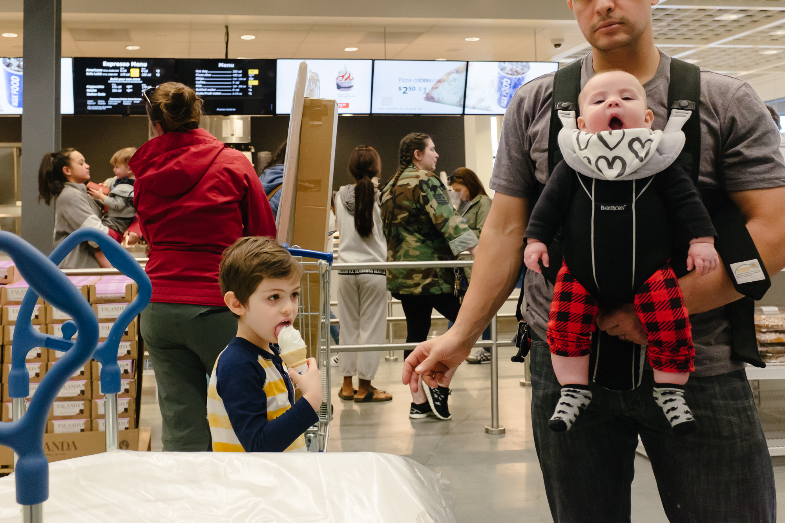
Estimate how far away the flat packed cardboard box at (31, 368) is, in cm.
313.9
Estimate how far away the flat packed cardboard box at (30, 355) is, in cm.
317.4
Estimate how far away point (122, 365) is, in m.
3.246
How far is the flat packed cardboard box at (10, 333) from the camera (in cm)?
316.8
